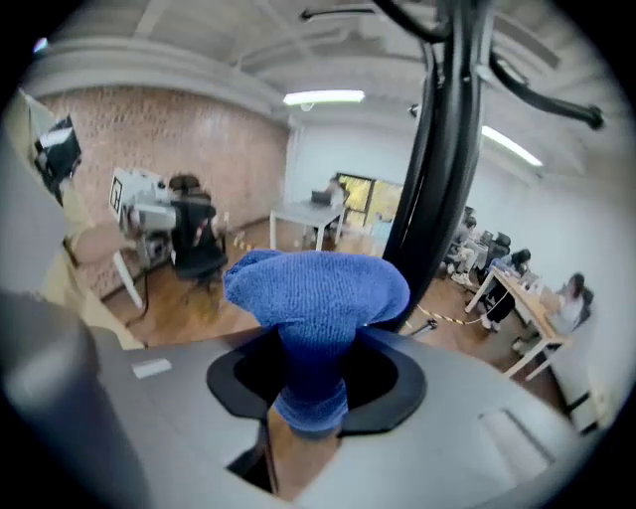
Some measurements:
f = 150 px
straight-line distance pixel (394,182) to the bunched cloth at (318,299): 3.77 m
camera range to pixel (316,187): 3.73 m
the bunched cloth at (318,299) depth (from camera): 0.07 m
